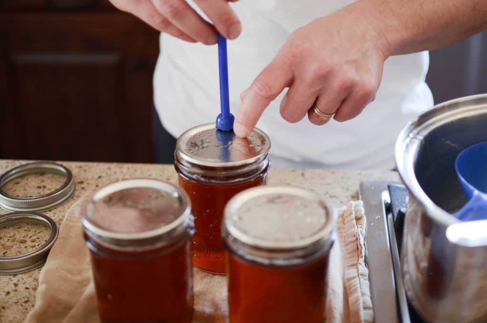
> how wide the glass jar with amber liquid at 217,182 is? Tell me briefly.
Probably around 63 mm.
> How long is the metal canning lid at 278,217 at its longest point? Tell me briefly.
Around 70 mm, longest side.
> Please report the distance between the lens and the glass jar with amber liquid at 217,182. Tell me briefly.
611 mm, roughly.
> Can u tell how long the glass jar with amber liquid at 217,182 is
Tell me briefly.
100 mm or so.
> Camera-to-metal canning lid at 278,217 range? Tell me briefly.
The depth is 544 mm.
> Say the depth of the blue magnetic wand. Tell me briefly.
639 mm.
